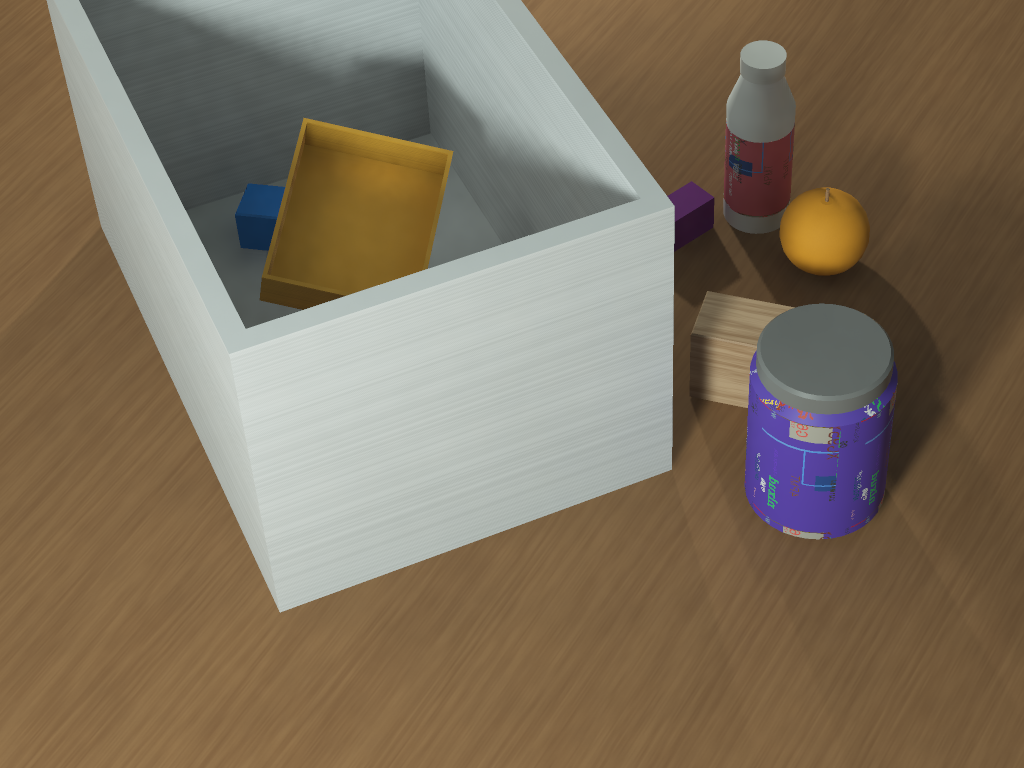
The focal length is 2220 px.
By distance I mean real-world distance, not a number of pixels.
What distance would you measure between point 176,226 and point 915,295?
0.52 m

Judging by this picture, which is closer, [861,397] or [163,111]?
[861,397]

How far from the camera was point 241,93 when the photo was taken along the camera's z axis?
1.52 meters

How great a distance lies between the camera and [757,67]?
4.729ft

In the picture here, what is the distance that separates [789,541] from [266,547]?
315 mm

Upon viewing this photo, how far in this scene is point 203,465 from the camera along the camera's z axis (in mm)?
1409

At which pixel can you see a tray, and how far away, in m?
(352, 214), 1.414 m

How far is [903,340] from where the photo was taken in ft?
4.78

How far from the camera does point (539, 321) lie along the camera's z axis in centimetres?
124.7

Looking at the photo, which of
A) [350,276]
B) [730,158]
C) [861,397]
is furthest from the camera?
[730,158]

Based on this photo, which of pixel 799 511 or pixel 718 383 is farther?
pixel 718 383

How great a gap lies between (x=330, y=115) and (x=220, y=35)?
0.12 metres

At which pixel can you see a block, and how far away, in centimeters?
(691,213), 151.3 centimeters

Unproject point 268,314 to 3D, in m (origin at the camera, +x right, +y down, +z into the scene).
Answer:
(-0.164, -0.047, 1.496)

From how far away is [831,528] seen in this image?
1.33m

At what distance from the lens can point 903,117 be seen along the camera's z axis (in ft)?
5.29

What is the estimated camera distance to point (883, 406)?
127.3cm

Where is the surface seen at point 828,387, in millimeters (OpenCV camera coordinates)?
(179, 2, 1258)

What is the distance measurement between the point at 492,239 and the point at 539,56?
0.23m
